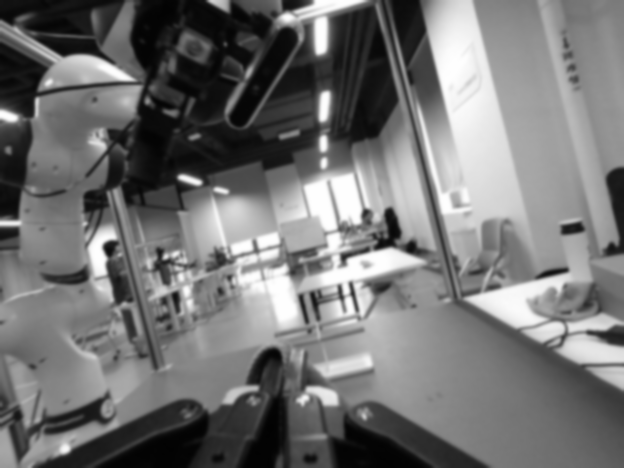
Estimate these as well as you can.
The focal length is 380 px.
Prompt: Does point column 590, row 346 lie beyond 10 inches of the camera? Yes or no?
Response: Yes

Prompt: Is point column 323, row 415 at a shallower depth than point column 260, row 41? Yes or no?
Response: Yes

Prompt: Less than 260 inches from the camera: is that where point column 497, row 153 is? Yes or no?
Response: Yes

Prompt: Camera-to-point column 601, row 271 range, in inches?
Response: Roughly 36.4 inches

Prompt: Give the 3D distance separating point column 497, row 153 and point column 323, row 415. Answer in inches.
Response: Roughly 118.1 inches

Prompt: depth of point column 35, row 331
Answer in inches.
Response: Roughly 26.3 inches

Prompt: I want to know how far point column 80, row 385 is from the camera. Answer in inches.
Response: Roughly 29.0 inches

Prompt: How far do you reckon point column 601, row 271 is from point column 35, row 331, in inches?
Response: Roughly 48.8 inches

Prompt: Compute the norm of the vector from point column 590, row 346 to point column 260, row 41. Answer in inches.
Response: Roughly 35.0 inches

